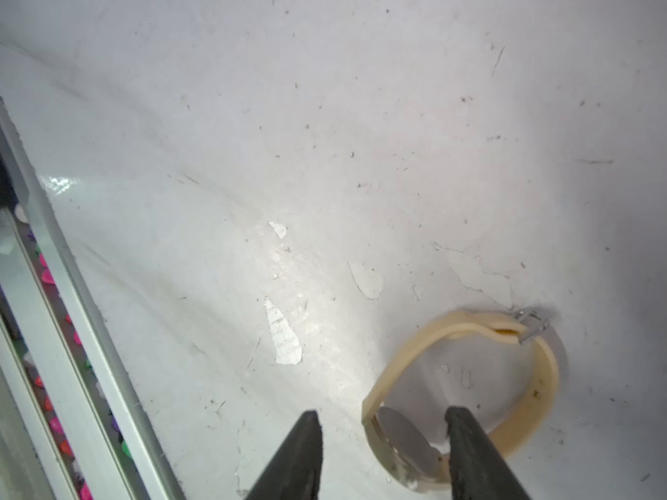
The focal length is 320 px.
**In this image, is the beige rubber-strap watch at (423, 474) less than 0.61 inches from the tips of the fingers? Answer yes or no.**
no

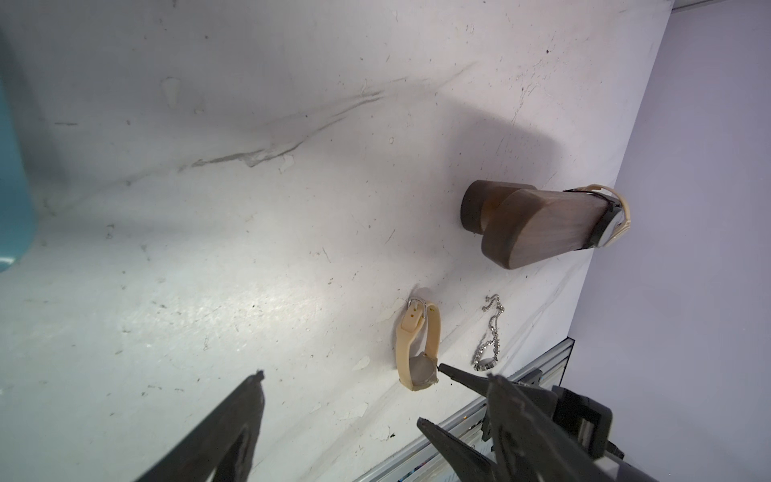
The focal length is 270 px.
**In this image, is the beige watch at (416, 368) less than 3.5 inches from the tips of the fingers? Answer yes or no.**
no

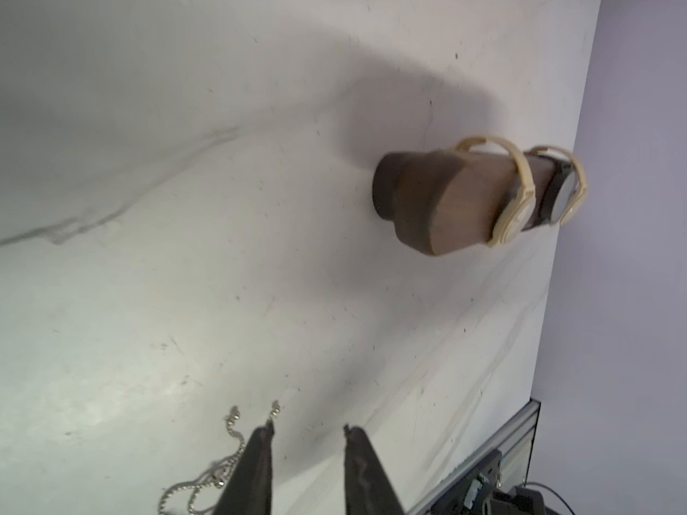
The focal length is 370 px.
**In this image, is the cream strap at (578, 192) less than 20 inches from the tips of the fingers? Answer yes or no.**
yes

